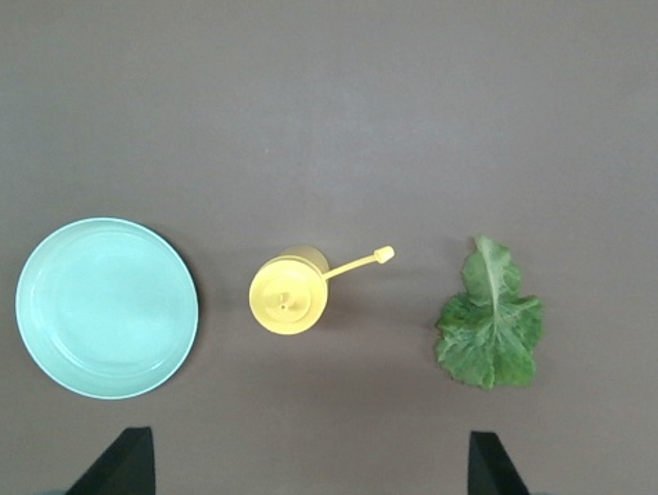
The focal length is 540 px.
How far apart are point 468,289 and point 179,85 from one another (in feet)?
1.270

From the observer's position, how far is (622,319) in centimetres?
58.2

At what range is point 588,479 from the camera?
0.598 metres

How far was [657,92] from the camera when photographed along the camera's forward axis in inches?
22.05

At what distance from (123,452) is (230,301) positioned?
47.4 centimetres

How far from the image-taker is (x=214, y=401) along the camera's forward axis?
2.019ft

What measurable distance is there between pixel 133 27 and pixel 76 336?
1.136 feet

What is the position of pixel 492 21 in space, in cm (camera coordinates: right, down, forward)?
(17.5, -24.2, 56.5)

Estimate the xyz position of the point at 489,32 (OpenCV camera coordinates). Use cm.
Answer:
(17.2, -23.0, 56.6)

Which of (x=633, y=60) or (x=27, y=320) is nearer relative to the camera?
(x=633, y=60)

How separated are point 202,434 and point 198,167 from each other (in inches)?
11.96

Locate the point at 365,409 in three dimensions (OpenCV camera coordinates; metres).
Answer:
(0.041, 0.184, 0.606)

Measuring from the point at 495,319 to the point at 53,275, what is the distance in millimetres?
485

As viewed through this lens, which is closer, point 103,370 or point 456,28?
point 456,28

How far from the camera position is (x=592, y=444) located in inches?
23.42

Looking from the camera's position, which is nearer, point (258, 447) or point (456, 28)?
point (456, 28)

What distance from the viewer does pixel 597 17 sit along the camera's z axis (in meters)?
0.558

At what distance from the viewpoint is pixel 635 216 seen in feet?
1.878

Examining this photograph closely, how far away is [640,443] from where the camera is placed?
1.940ft

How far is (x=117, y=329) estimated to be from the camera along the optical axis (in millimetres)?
608

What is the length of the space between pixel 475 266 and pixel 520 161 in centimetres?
12.5
